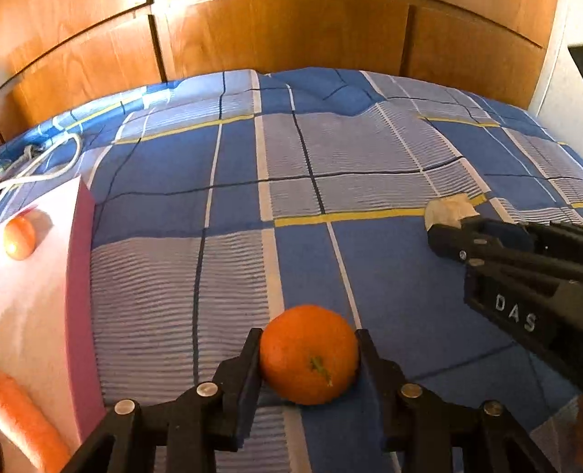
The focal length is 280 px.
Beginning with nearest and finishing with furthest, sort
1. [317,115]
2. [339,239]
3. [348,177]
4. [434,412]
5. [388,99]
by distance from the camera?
1. [434,412]
2. [339,239]
3. [348,177]
4. [317,115]
5. [388,99]

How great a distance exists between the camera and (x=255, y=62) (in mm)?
372

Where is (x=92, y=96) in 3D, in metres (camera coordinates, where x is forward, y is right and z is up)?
(0.335, -0.330, 0.240)

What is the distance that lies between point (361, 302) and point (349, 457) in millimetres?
78

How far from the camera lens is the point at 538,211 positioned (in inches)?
7.50

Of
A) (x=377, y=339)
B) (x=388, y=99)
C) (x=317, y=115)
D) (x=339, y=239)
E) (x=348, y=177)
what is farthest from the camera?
(x=388, y=99)

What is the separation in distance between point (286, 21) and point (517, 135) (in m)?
0.378

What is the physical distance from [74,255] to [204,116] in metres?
0.214

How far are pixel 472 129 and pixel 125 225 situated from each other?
15.38 inches

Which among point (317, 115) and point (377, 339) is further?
point (317, 115)

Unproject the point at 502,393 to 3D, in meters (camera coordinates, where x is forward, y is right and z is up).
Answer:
(0.094, 0.106, -0.077)

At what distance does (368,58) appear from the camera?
0.385m

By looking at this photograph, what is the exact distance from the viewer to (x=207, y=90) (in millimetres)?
325

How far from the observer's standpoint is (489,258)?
97 millimetres

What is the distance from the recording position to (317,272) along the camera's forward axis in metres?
0.153

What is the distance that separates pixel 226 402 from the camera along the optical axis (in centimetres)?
6.8

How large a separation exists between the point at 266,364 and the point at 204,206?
13.3cm

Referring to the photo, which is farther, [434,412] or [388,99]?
[388,99]

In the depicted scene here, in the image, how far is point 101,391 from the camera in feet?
0.331

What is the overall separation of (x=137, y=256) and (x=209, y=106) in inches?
8.43

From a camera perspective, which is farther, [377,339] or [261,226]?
[261,226]

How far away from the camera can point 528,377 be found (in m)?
0.096

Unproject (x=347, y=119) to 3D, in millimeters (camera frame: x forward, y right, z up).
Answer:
(278, 58, 126)
